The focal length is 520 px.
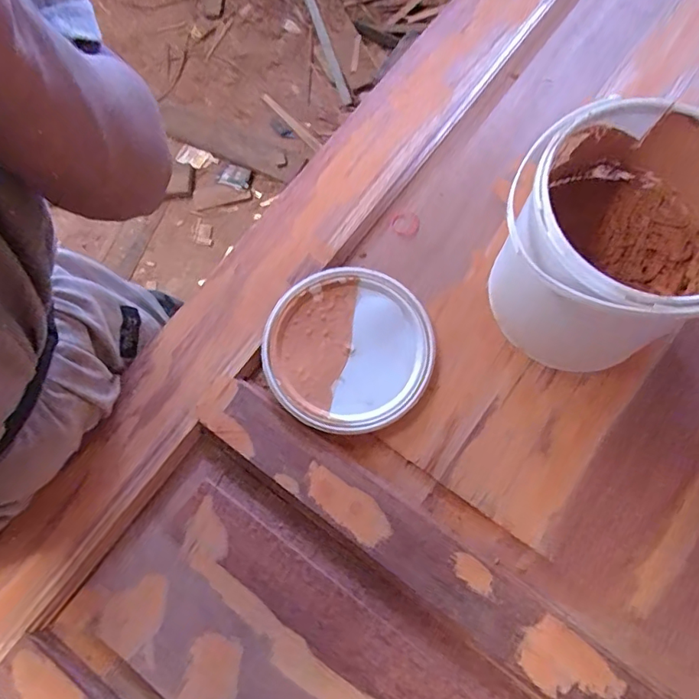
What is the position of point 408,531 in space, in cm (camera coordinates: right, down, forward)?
(5.6, 17.6, 50.0)

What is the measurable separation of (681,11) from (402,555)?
0.85 meters

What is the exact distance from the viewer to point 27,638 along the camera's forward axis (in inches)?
19.09

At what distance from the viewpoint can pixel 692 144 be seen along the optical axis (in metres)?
0.44

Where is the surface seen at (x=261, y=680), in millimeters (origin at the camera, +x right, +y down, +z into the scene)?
(-79, 300, 471)

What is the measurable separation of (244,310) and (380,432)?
0.21 meters

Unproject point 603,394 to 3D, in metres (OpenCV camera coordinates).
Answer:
(0.259, 0.046, 0.528)

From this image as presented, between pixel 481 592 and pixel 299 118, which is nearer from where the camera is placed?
pixel 481 592

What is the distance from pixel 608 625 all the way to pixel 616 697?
0.05 metres

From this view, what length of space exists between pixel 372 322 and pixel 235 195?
1.27 metres

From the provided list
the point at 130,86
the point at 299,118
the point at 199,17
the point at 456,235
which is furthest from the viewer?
the point at 199,17

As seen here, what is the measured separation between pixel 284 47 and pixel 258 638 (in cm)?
194.6

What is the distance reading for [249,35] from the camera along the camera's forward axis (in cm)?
192.6

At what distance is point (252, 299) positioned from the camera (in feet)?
1.95

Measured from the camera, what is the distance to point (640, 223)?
492 mm

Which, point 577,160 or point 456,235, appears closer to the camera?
point 577,160

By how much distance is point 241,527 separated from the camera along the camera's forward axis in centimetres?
51.2

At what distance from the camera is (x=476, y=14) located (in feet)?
2.22

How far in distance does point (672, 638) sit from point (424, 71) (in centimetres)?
70.2

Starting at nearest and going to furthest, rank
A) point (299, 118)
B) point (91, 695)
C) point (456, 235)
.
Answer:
1. point (91, 695)
2. point (456, 235)
3. point (299, 118)

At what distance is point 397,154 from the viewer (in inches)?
25.48

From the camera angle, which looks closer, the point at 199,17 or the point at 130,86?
the point at 130,86

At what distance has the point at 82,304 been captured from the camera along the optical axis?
1.570 ft
